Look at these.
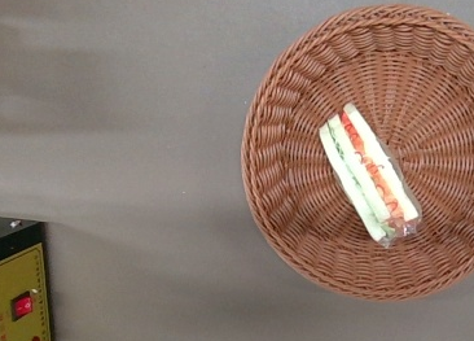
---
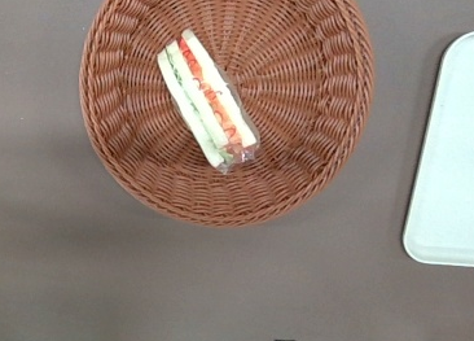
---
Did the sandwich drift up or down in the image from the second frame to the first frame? down
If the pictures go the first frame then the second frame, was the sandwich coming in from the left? no
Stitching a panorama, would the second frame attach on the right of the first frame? yes
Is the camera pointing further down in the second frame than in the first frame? yes
